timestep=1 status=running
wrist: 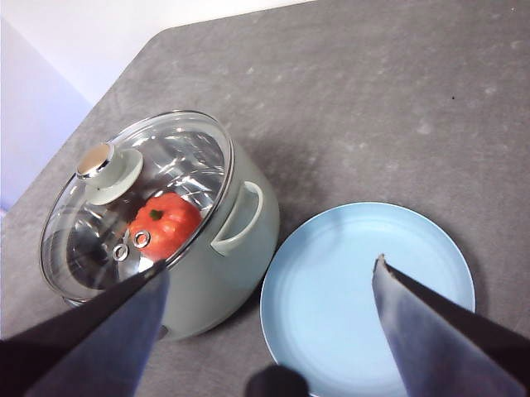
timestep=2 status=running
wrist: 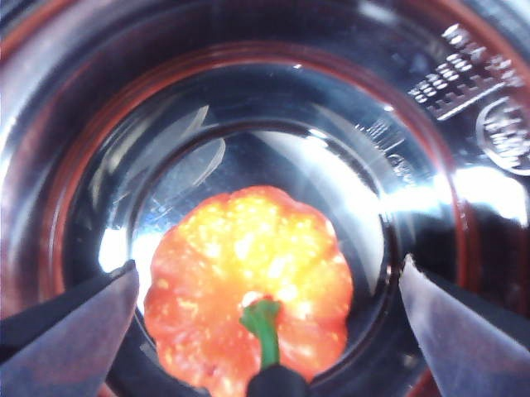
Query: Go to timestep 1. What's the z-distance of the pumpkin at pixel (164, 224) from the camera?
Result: 0.40 m
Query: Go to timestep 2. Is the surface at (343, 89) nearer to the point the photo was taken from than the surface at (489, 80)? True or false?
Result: false
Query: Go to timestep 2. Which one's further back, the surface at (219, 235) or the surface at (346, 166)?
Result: the surface at (346, 166)
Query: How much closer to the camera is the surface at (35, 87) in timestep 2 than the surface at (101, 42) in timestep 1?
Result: 1.06 m
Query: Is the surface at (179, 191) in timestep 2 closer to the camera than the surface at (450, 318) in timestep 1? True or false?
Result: false
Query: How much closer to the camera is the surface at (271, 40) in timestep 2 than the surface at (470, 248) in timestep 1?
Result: 0.22 m
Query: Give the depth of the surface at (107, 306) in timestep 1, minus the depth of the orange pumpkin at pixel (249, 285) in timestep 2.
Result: -0.04 m
